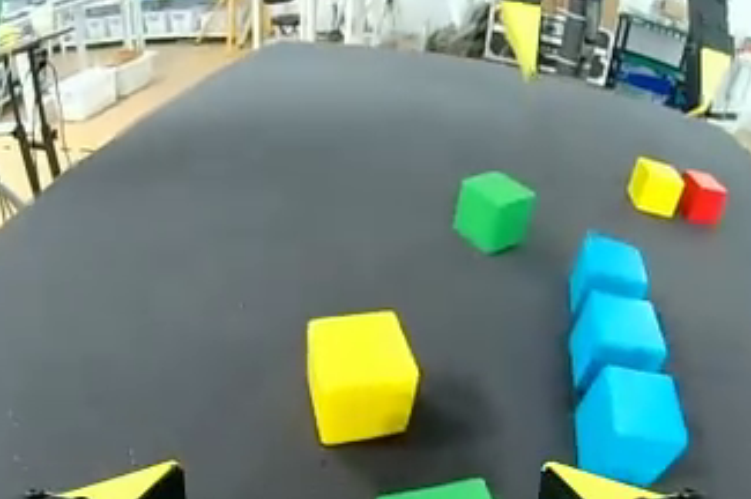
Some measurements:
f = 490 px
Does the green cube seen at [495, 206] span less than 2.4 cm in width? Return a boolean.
false
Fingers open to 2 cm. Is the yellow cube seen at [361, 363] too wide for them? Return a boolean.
true
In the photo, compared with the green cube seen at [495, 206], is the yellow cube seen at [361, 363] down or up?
down
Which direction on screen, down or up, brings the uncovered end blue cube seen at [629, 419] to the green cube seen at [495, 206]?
up
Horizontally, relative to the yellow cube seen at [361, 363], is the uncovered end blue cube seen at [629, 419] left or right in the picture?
right
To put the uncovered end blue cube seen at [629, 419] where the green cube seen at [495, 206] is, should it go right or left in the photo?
left
